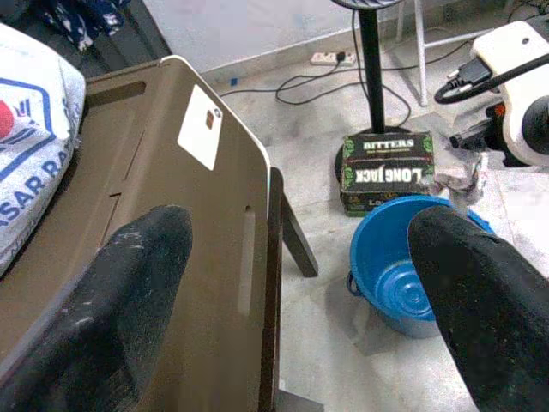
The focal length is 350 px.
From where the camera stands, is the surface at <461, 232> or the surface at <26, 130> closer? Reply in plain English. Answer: Closer: the surface at <461, 232>
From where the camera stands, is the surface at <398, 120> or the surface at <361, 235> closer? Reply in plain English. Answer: Closer: the surface at <361, 235>
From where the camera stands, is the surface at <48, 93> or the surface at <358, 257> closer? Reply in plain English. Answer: Closer: the surface at <48, 93>
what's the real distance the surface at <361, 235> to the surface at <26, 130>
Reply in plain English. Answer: 23.4 in
